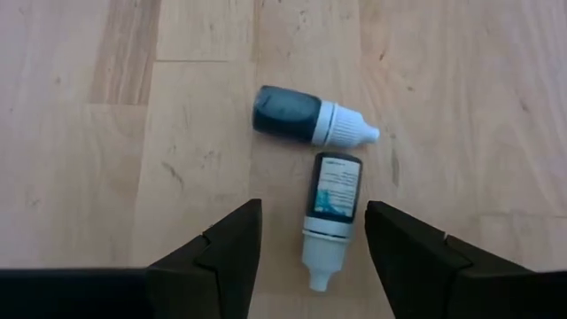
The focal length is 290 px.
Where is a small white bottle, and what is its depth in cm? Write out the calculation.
Position in the image: (337, 167)
Edges: (317, 290), (340, 153)
Span in the image = √((340 - 317)² + (290 - 153)²) = 139 px
True span ≈ 5.1 cm
Depth = focal length · true span / span in the image = 290 · 5.1 / 139 = 10.6 cm
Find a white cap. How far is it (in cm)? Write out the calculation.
Position in the image: (343, 131)
Edges: (343, 146), (352, 110)
Span in the image = √((352 - 343)² + (146 - 110)²) = 37 px
True span ≈ 1.5 cm
Depth = focal length · true span / span in the image = 290 · 1.5 / 37 = 11.8 cm
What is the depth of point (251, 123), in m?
0.126
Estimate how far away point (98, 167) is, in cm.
12.5
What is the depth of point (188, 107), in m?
0.128
